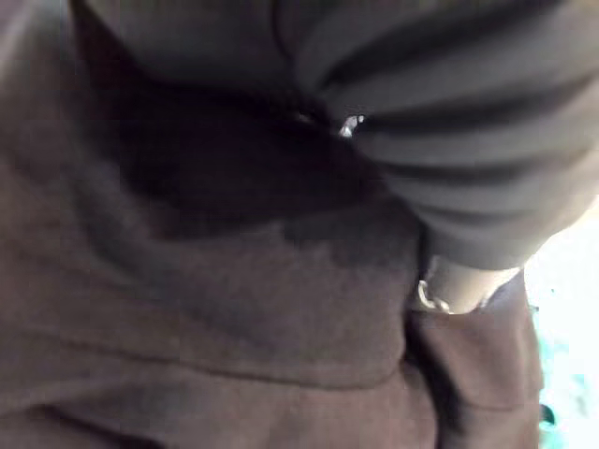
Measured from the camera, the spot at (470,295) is 3 in away.
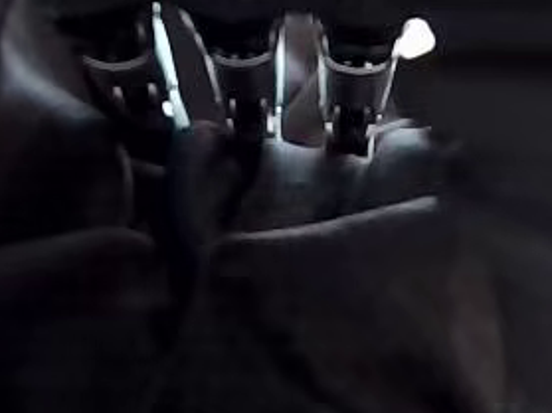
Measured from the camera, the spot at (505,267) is 2 in away.
